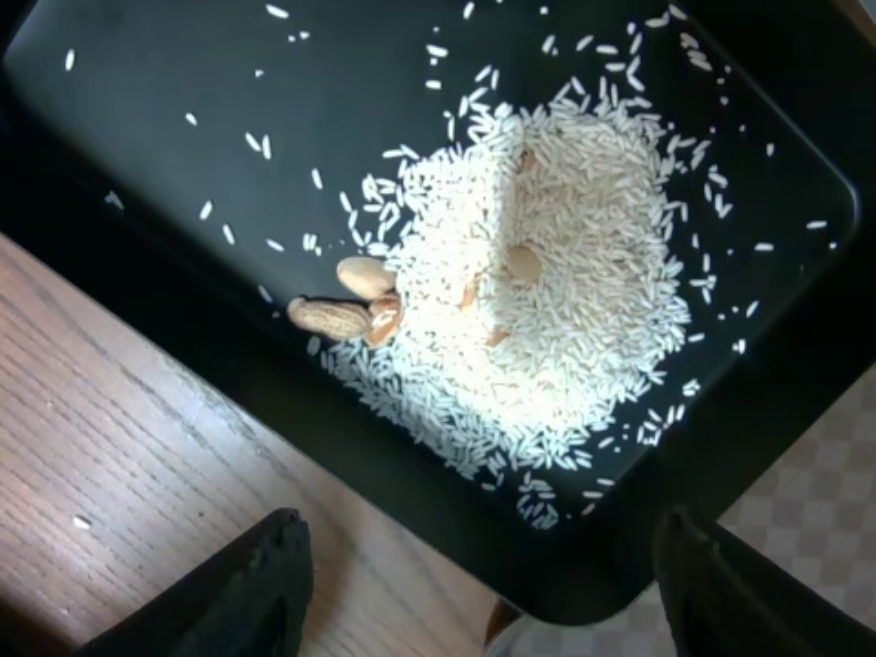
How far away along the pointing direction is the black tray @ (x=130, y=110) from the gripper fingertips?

127 mm

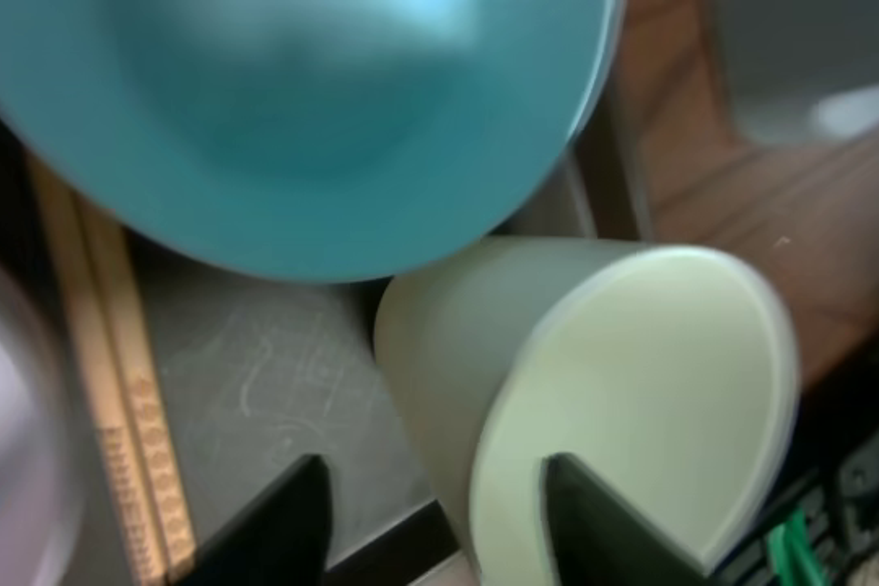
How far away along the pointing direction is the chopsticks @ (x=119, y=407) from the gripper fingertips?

41 mm

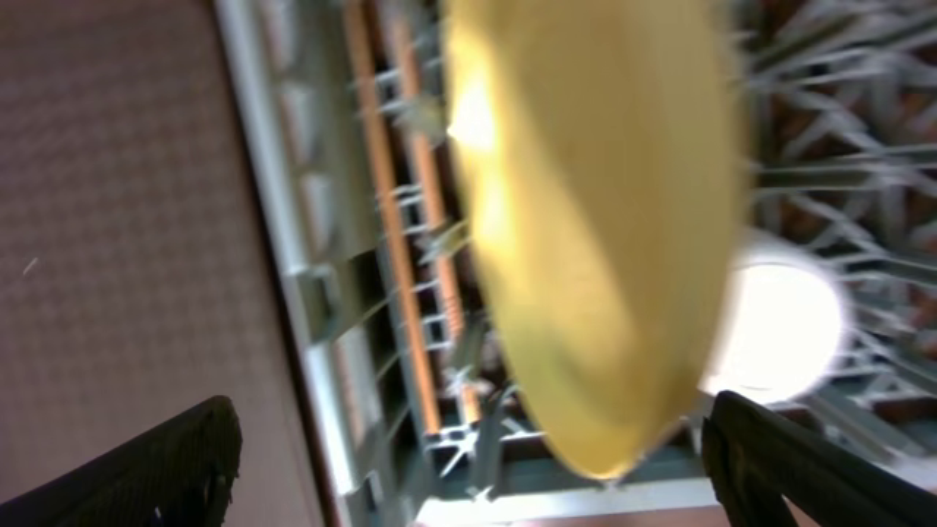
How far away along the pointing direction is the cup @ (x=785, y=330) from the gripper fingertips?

63 mm

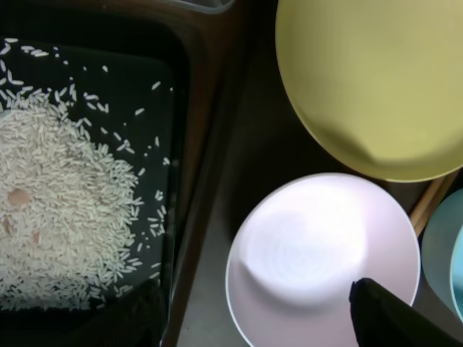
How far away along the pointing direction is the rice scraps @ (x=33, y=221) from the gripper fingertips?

96 mm

